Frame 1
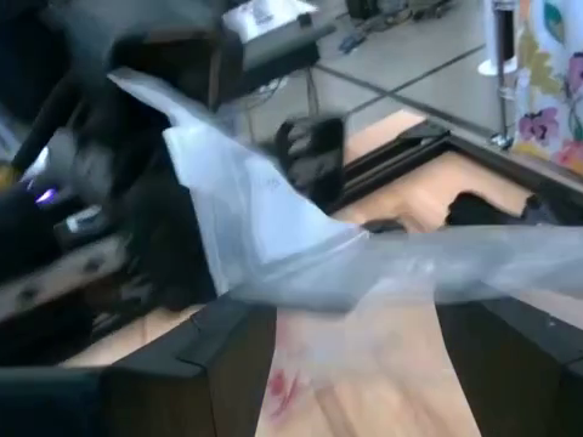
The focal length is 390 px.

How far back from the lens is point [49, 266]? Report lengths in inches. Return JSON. {"result_in": 5.5}
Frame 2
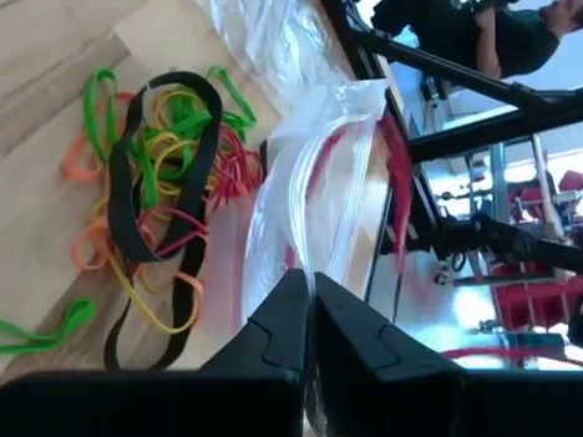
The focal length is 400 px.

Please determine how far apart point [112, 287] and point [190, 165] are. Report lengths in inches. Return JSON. {"result_in": 3.7}
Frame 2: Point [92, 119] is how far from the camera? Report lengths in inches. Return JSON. {"result_in": 9.4}
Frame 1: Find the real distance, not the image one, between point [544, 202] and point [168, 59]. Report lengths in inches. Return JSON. {"result_in": 15.4}
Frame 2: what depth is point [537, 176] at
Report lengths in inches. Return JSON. {"result_in": 138.5}
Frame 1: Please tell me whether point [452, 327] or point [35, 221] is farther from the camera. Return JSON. {"result": "point [35, 221]"}
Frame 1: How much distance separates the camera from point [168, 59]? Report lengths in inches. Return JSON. {"result_in": 6.1}
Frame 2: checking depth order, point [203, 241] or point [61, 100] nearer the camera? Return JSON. {"result": "point [61, 100]"}
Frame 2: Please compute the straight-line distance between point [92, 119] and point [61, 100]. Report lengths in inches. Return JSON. {"result_in": 0.8}
